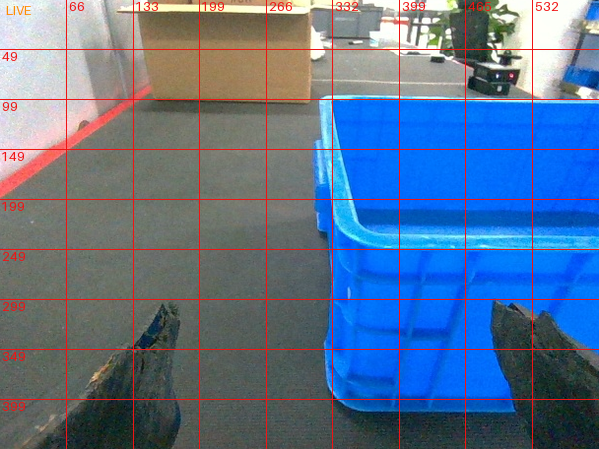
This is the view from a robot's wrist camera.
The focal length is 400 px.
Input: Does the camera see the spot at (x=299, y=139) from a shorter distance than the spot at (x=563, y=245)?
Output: no
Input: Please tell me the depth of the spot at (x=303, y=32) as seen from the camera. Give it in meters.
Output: The depth is 1.045 m.
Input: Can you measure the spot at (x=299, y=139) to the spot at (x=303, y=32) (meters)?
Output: Roughly 0.343 m in a straight line.
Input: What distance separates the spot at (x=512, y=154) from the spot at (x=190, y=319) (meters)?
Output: approx 0.452 m
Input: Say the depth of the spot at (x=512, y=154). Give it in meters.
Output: It's roughly 0.526 m from the lens.
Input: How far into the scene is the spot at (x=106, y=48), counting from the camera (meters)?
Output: I'd estimate 1.078 m.
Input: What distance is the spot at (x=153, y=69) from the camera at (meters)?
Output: The depth is 1.100 m.
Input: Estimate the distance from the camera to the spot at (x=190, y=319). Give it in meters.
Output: I'd estimate 0.403 m.
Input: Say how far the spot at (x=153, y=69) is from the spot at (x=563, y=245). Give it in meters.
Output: I get 1.123 m.
